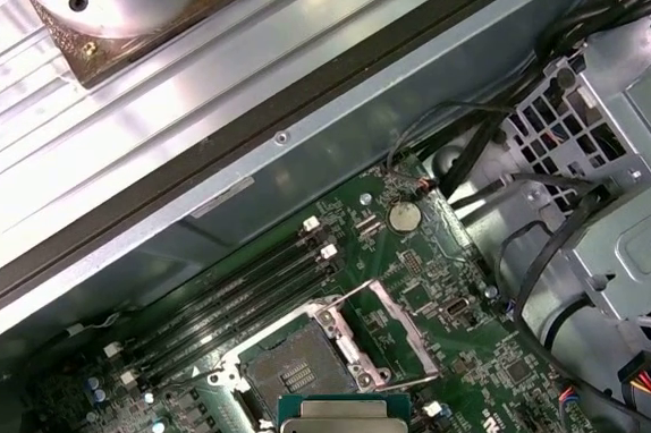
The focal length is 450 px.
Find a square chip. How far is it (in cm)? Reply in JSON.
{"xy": [303, 365], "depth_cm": 28.8}
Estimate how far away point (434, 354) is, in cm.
28.9
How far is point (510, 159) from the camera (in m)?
0.311
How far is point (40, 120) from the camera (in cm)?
33.0
